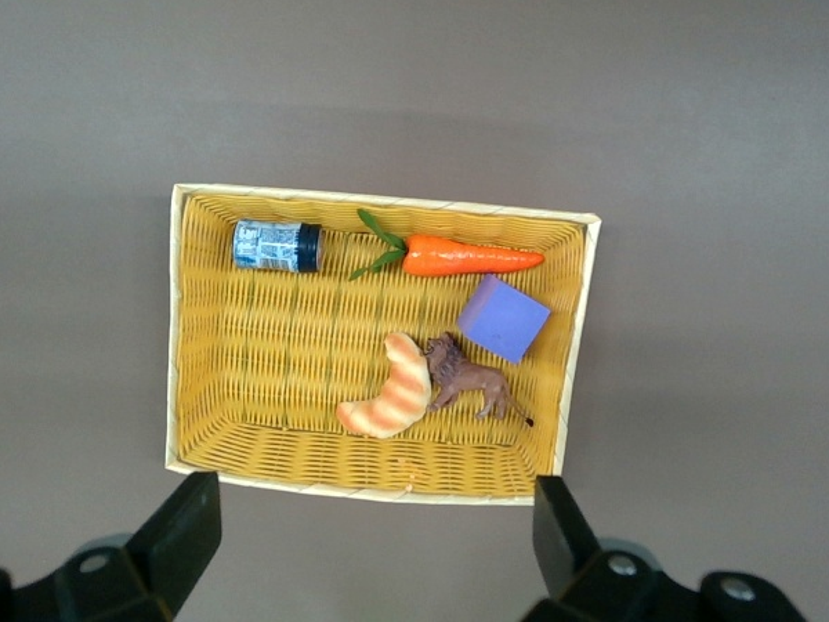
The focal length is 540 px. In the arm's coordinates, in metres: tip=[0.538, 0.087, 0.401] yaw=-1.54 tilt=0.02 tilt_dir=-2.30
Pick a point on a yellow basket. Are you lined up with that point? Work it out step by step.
Yellow basket: at (181, 372)
Where the gripper would land: (397, 300)
Error right in the picture ≈ -0.209 m
Error up in the picture ≈ -0.062 m
Picture right, in the arm's axes = (cos(yaw), sin(yaw)) = (cos(-1.54), sin(-1.54)) = (0.031, -1.000)
Picture up, in the arm's axes = (-sin(yaw), cos(yaw)) = (1.000, 0.031)
Move = error right × picture right + error up × picture up = -0.209 × (0.031, -1.000) + (-0.062) × (1.000, 0.031) = (-0.068, 0.207) m
Goal = tip + move = (0.538, 0.087) + (-0.068, 0.207) = (0.470, 0.294) m
Length of the move = √((-0.068)² + 0.207²) = 0.218 m
Lined up (within 0.02 m)? 0.218 ≥ 0.02, so no
